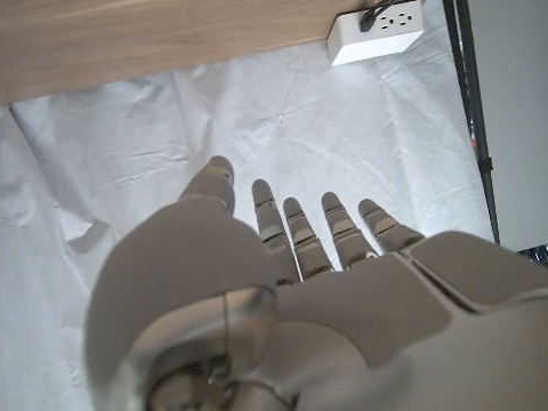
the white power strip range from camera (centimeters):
41.2
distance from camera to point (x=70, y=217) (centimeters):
48.8
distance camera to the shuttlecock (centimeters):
not in view
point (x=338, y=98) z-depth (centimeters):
48.2
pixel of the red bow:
red bow not found
